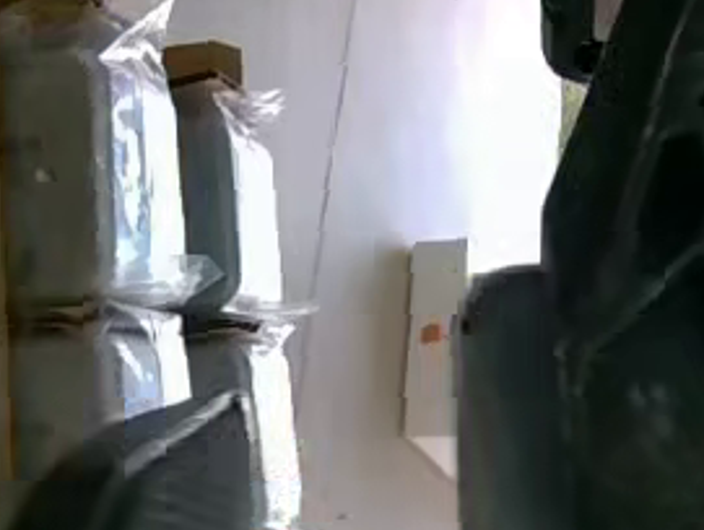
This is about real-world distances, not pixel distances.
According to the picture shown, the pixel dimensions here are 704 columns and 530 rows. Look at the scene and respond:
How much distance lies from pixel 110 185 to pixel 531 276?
97 millimetres

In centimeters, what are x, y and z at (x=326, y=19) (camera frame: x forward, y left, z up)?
(37.9, 0.8, 8.7)

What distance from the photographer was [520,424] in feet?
0.273

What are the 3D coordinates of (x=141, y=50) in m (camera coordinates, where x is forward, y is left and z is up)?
(0.184, 0.035, 0.036)

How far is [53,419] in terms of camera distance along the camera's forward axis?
162mm

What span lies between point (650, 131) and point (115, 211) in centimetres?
10.7

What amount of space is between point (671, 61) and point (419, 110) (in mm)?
380

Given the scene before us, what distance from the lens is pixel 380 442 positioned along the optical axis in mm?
361

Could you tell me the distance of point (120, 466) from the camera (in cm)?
7.7

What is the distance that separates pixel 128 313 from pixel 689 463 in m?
0.113

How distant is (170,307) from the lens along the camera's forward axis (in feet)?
0.641

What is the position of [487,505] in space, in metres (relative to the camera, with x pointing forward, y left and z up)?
(0.081, -0.011, -0.019)

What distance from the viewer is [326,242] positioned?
34.9 cm

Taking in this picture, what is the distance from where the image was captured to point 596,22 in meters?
0.119

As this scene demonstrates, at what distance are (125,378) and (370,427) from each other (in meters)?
0.196

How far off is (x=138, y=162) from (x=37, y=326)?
32 millimetres

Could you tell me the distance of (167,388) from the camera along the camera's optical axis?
0.176m

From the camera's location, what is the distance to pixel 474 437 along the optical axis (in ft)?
0.277
